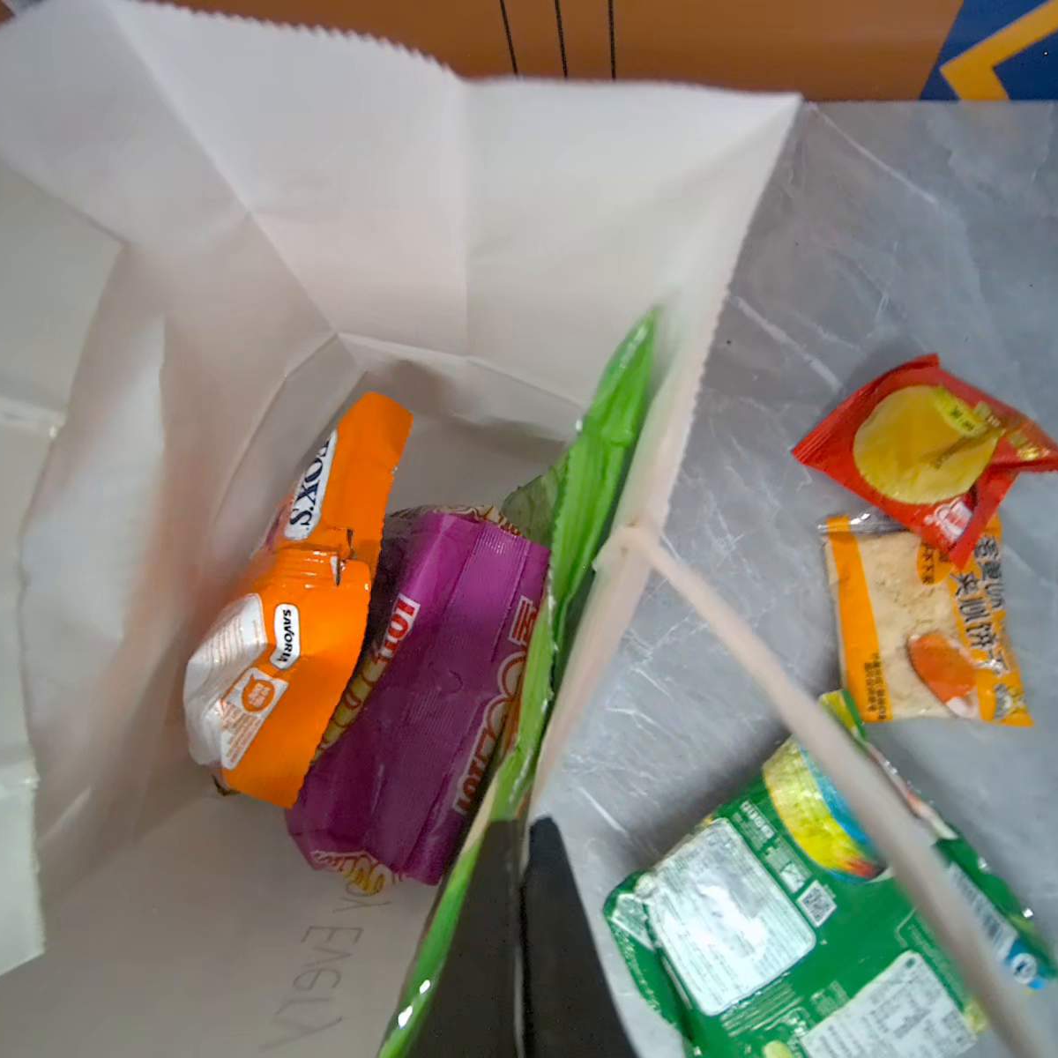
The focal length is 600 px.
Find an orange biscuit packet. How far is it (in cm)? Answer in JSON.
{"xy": [272, 663], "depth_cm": 17.1}
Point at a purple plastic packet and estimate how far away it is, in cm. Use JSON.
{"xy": [378, 813], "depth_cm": 18.5}
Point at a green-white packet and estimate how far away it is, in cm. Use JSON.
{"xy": [778, 945], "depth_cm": 25.4}
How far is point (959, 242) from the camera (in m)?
0.348
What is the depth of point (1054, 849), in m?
0.270
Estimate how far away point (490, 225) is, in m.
0.141
